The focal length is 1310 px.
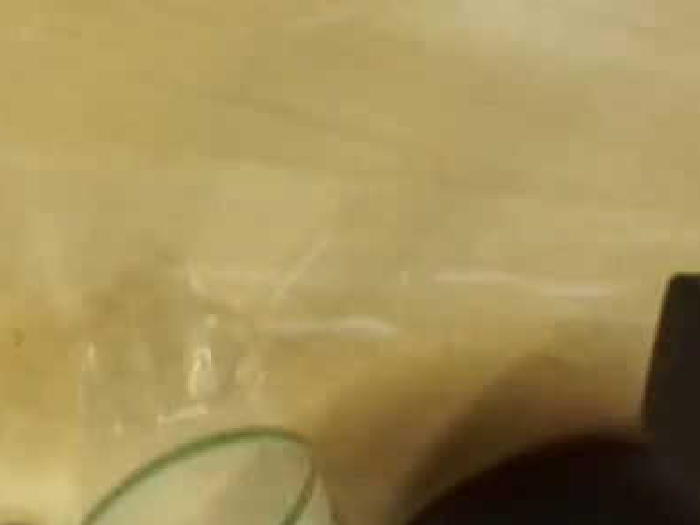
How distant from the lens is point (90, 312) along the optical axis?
335 mm

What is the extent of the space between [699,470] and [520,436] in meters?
0.244

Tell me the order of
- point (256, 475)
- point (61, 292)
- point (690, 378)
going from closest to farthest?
1. point (690, 378)
2. point (61, 292)
3. point (256, 475)

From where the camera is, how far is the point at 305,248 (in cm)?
33.8

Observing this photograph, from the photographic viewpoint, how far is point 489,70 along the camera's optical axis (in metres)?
0.318

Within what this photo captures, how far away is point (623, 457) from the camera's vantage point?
425 millimetres

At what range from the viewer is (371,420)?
384 millimetres

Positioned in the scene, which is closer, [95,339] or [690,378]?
[690,378]

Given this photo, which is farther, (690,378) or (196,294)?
(196,294)

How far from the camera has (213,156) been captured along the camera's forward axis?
315mm

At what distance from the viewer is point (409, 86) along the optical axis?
31.6 centimetres

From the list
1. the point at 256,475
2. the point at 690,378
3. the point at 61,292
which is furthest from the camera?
the point at 256,475

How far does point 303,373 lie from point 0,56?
0.421 feet

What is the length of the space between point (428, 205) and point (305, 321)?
0.046 metres

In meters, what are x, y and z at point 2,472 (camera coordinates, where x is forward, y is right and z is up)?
(0.365, -0.099, -0.060)

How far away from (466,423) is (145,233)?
0.121 m

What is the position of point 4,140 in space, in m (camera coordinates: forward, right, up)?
(0.299, -0.080, 0.029)

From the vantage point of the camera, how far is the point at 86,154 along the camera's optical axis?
30.6 centimetres

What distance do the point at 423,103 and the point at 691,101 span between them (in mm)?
66

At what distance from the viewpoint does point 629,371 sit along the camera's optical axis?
396 millimetres

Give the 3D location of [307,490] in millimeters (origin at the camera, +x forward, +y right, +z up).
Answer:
(399, -13, -68)

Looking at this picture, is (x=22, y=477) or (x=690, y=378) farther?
(x=22, y=477)

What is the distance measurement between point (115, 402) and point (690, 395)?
0.220 metres
